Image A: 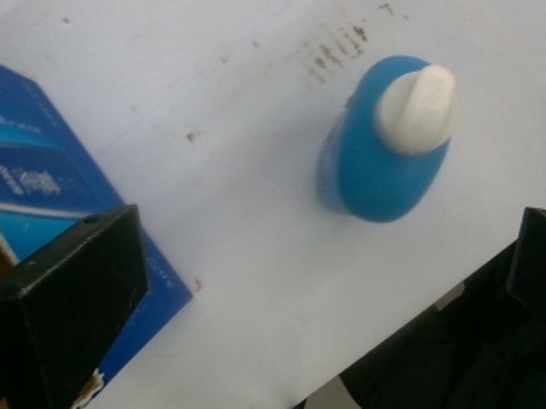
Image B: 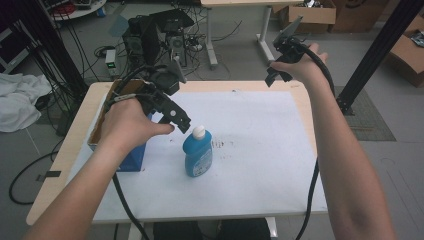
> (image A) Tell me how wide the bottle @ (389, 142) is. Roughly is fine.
about 51 mm
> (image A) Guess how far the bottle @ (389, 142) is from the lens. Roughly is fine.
about 156 mm
